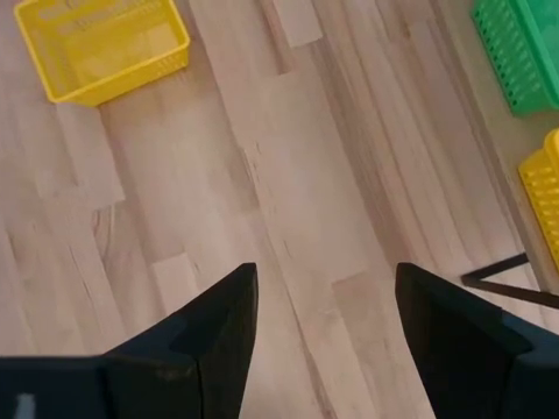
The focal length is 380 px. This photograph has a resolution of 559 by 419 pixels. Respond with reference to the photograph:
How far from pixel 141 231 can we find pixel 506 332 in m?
0.411

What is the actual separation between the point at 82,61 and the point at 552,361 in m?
0.514

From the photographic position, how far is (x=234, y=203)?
425 mm

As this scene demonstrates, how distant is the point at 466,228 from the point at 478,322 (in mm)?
386

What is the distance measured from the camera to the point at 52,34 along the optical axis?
0.430 metres

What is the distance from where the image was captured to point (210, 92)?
438mm

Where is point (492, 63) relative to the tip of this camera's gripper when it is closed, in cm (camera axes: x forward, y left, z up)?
(16.6, -14.4, 12.9)

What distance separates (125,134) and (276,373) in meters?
0.316

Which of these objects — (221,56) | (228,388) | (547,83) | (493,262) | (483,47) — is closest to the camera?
(228,388)

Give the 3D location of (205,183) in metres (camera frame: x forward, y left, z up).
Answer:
(0.428, 0.083, 0.029)

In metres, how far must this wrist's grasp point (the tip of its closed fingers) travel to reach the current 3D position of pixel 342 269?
0.313

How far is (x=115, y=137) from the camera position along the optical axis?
1.435 ft

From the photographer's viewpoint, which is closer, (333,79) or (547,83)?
(547,83)

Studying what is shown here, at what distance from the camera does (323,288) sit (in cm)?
41.3

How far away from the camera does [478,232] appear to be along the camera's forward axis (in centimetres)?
41.1

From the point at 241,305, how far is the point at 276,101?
381 millimetres

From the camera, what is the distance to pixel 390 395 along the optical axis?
0.399 metres

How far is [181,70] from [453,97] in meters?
0.317

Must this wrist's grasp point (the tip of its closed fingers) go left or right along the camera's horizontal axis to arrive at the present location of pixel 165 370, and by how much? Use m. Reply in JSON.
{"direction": "left", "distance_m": 0.029}

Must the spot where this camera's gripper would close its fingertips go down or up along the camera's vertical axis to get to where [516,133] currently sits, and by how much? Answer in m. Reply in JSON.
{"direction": "up", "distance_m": 0.076}

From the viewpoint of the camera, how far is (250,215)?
0.423 meters

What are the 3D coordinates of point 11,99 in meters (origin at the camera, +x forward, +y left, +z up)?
(0.448, 0.311, 0.128)

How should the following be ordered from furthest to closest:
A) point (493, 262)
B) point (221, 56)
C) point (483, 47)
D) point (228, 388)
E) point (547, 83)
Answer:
point (221, 56), point (493, 262), point (483, 47), point (547, 83), point (228, 388)

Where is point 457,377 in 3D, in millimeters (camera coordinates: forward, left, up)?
(73, -35, -33)

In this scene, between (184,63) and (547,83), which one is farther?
(184,63)

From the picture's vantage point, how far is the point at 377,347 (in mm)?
404

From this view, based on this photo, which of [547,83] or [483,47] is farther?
[483,47]
